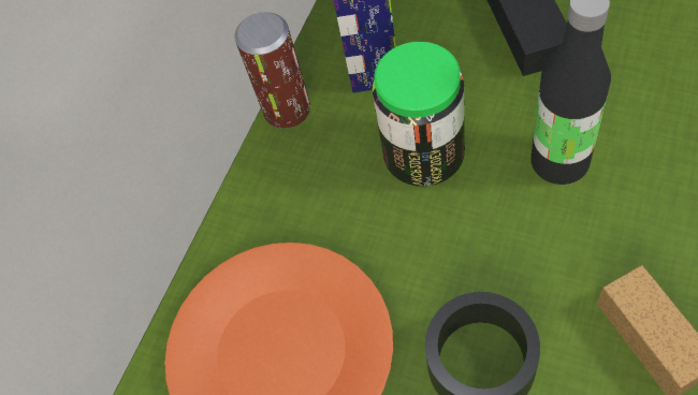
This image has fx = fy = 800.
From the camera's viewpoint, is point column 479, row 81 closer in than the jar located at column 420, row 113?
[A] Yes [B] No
B
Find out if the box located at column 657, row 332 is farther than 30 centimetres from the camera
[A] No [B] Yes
B
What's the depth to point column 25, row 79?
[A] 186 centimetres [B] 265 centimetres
A
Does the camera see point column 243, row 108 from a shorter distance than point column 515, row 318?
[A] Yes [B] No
B
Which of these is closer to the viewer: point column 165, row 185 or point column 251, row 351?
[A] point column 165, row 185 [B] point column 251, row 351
B
